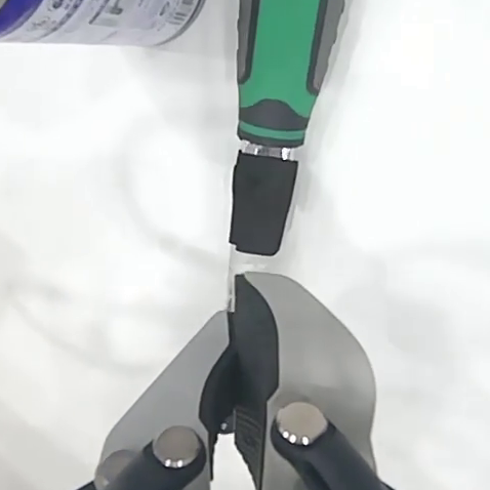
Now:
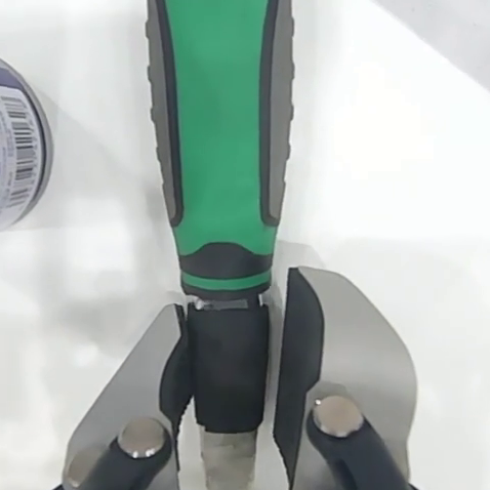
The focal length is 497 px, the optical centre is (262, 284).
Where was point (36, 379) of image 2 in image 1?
[148, 178]
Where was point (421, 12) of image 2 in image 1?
out of view
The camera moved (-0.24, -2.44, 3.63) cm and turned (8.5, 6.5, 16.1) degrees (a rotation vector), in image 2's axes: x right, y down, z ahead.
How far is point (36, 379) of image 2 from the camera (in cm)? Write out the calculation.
In image 1: (148, 178)
Lens distortion: small
Corrected for the turn = (148, 178) rotated by (-8.5, -6.5, -16.1) degrees = (74, 294)
Disparity in y = 294 - 379 = -85 px
Pixels from centre = 294 - 284 = 10 px
Depth = (focal length · move down - pixels from centre · move ahead) / disparity = (497 · (-2.44) - 10 · 3.63) / (-85) = (-1212.68 - 36.3) / (-85) = -1248.98 / (-85) = 14.7 cm
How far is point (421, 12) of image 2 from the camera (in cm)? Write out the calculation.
In image 1: out of view, so can't triangulate
Depth by eye ≈ 65.9 cm
